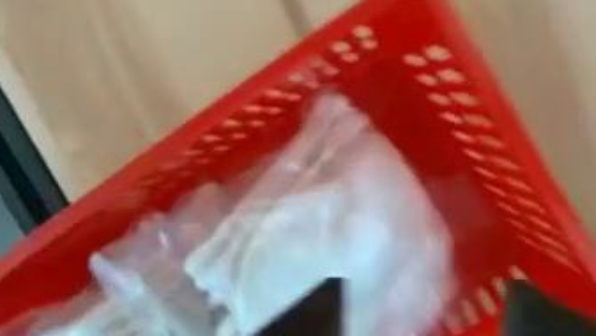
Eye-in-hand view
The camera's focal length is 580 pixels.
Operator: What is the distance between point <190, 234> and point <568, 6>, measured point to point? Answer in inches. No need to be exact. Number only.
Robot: 5
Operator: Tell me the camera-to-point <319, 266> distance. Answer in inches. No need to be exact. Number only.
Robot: 6
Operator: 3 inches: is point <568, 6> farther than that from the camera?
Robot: yes
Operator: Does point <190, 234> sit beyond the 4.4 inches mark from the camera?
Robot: yes
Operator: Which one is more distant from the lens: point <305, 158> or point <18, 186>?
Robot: point <18, 186>
